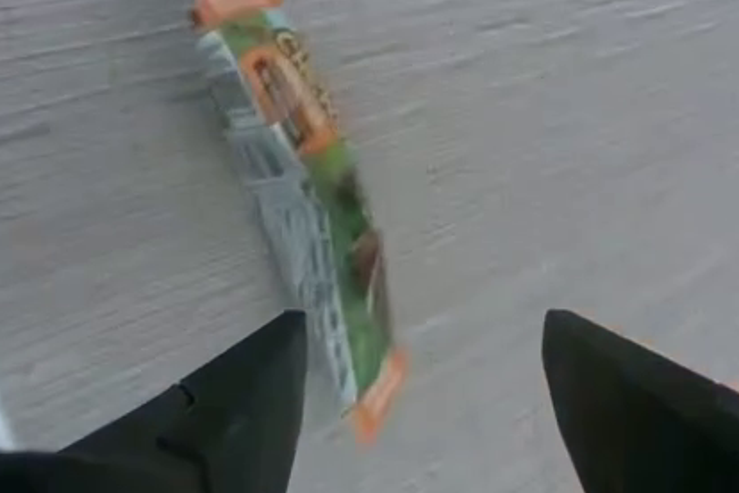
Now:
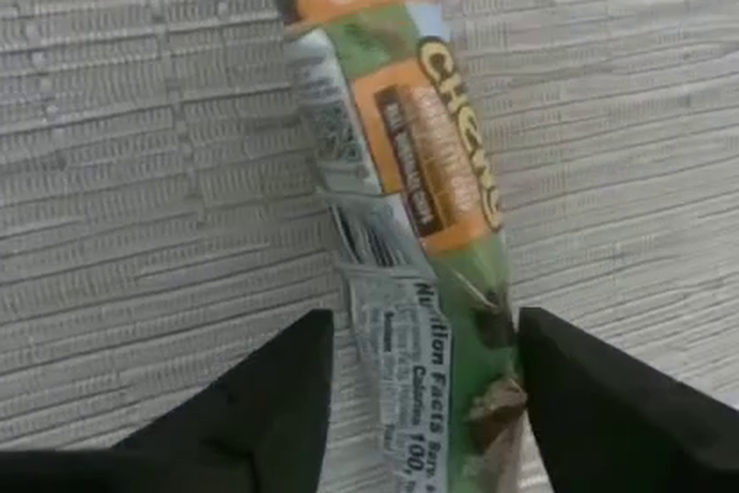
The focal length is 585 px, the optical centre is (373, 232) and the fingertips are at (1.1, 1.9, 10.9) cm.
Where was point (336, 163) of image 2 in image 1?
[236, 110]
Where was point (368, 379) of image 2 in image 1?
[280, 256]
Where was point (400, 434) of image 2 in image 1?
[307, 286]
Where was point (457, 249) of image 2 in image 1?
[319, 151]
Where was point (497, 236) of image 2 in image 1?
[344, 143]
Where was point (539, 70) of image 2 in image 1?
[357, 51]
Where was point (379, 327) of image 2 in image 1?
[282, 219]
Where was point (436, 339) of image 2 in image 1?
[319, 217]
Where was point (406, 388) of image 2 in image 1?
[306, 255]
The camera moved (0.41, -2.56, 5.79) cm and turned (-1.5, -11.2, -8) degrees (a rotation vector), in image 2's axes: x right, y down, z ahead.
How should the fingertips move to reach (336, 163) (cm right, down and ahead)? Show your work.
Same point in image 1: (236, 110)
Lens distortion: small
With the camera's turn undone = (236, 110) rotated by (1.5, 11.2, 8) degrees = (371, 87)
Shift in y = 87 − 163 = -76 px
Pixels from centre = 87 − 232 = -145 px
Depth = (focal length × move down − pixels from centre × move ahead) ÷ shift = (585 × (-2.56) − (-145) × 5.79) ÷ (-76) = (-1497.6 − (-839.55)) ÷ (-76) = -658.05 ÷ (-76) = 8.7 cm
Right of the camera = (x − centre x) × depth ÷ focal length = (336 − 373) × 8.7 ÷ 585 = -0.6 cm
Down from the camera = (y − centre y) × depth ÷ focal length = (163 − 232) × 8.7 ÷ 585 = -1.0 cm
Offset = (right, down, depth) − fingertips = (-0.6, -1.0, 8.7) − (1.1, 1.9, 10.9) = (-1.7, -2.9, -2.2) cm
Between the fingers? no
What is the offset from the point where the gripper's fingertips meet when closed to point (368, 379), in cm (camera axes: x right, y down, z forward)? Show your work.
Same point in image 1: (280, 256)
Lens distortion: small
With the camera's turn undone = (280, 256) rotated by (1.5, 11.2, 8) degrees = (393, 235)
Shift in y = 235 − 379 = -144 px
Pixels from centre = 235 − 232 = 3 px
Depth = (focal length × move down − pixels from centre × move ahead) ÷ shift = (585 × (-2.56) − 3 × 5.79) ÷ (-144) = (-1497.6 − 17.37) ÷ (-144) = -1514.97 ÷ (-144) = 10.5 cm
Right of the camera = (x − centre x) × depth ÷ focal length = (368 − 373) × 10.5 ÷ 585 = -0.1 cm
Down from the camera = (y − centre y) × depth ÷ focal length = (379 − 232) × 10.5 ÷ 585 = 2.6 cm
Offset = (right, down, depth) − fingertips = (-0.1, 2.6, 10.5) − (1.1, 1.9, 10.9) = (-1.2, 0.7, -0.4) cm
Between the fingers? yes
